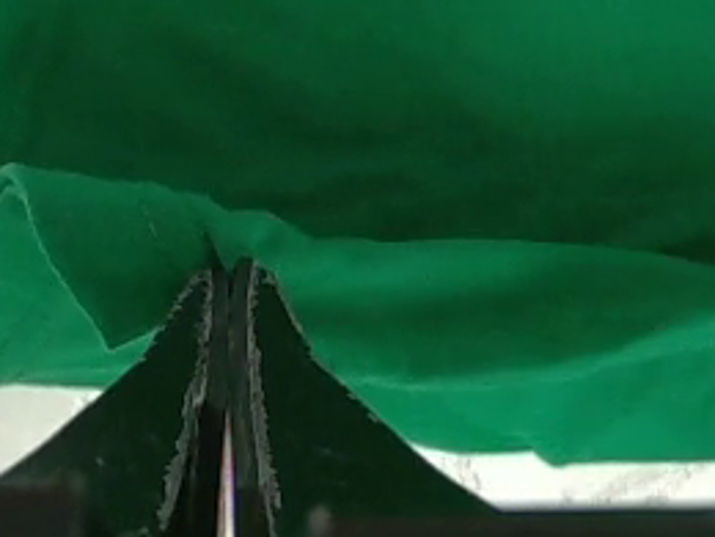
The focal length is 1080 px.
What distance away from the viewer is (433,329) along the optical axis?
0.845ft

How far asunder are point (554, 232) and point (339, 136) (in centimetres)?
6.3

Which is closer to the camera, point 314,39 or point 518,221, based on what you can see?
point 314,39

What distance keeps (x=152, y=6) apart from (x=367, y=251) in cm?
7.4

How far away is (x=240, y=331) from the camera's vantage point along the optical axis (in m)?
0.118

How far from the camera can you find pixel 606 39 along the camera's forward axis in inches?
10.01

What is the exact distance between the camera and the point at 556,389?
28.9 cm

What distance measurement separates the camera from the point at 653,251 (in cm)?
28.0

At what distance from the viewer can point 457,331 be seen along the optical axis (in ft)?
0.851

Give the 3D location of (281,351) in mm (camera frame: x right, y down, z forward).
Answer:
(-8, 8, 111)

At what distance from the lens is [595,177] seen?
0.884 ft

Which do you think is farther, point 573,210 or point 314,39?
point 573,210

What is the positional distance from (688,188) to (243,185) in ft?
0.383

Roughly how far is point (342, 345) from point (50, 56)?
0.093 meters

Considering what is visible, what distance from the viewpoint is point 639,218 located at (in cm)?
27.6

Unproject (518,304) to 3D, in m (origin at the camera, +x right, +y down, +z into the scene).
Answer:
(0.037, 0.008, 0.262)

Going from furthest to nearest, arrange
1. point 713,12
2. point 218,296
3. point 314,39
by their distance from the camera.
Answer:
1. point 713,12
2. point 314,39
3. point 218,296

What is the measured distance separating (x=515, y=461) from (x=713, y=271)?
74 millimetres

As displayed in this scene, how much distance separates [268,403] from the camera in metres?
0.097

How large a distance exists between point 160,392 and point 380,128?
0.152 m

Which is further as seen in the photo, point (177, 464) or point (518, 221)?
point (518, 221)

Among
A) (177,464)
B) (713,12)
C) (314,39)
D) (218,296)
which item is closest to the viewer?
(177,464)

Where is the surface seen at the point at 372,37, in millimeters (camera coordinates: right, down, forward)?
(3, -50, 232)
